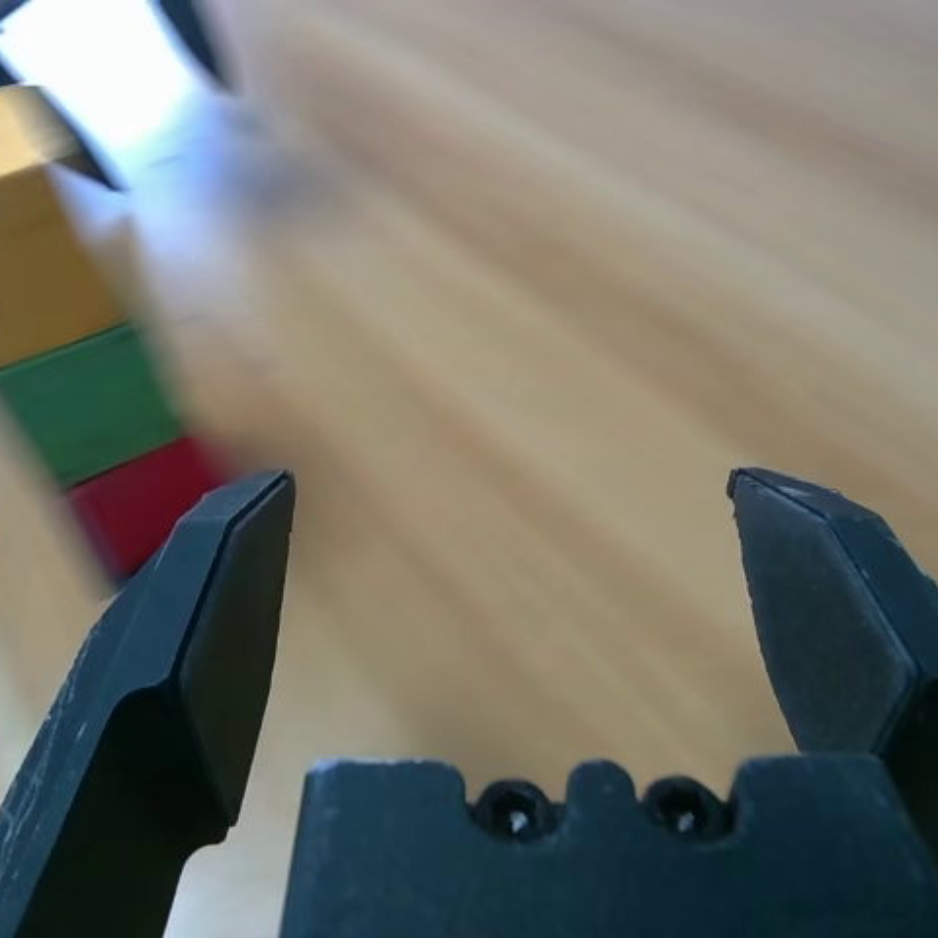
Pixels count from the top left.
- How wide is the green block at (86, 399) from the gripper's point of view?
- Probably around 32 millimeters.
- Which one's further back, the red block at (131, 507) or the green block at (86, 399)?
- Looks like the red block.
